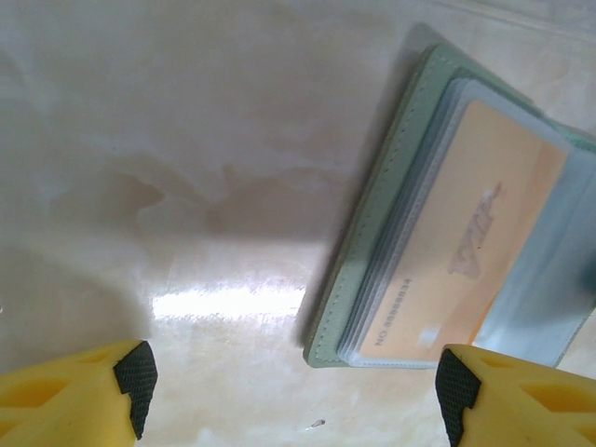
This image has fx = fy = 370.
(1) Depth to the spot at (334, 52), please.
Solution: Looks like 9.6 cm.
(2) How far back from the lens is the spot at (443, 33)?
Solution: Somewhere near 10.6 cm.
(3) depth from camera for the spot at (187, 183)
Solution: Around 9.3 cm.
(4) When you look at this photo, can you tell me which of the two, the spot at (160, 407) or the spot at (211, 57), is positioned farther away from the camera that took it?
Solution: The spot at (160, 407) is the more distant one.
